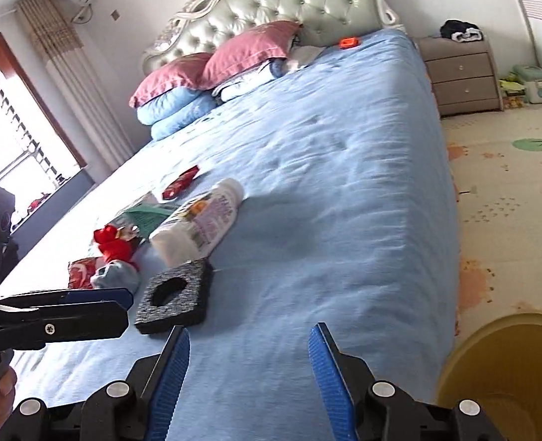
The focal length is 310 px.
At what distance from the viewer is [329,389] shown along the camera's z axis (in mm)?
86

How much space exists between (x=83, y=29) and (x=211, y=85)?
1.800 metres

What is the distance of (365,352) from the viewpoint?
0.509 feet

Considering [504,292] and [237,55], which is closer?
[504,292]

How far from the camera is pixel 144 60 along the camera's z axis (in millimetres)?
2204

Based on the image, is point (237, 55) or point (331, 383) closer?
point (331, 383)

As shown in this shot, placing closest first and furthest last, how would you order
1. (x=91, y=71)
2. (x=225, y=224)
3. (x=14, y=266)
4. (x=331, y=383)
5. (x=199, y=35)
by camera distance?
(x=331, y=383), (x=225, y=224), (x=14, y=266), (x=199, y=35), (x=91, y=71)

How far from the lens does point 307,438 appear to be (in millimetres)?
122

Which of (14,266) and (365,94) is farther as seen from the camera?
(14,266)

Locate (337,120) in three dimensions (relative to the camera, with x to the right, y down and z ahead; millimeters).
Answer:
(115, -172, 496)

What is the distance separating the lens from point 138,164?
4.614 ft

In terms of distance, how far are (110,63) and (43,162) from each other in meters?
1.156

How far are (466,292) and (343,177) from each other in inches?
22.43

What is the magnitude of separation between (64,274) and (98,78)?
238.0 centimetres

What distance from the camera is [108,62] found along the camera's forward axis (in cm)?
232.3

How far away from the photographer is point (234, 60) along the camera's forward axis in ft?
5.021

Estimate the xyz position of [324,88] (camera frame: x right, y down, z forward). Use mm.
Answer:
(145, -348, 744)

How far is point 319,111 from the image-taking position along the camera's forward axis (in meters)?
0.573

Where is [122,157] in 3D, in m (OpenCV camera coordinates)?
(-1.217, -0.556, 2.299)

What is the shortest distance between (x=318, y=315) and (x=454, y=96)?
1680mm

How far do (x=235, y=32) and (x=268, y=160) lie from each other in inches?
71.69

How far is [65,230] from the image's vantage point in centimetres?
107.9

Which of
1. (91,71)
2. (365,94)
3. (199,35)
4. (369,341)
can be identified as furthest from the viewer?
(91,71)
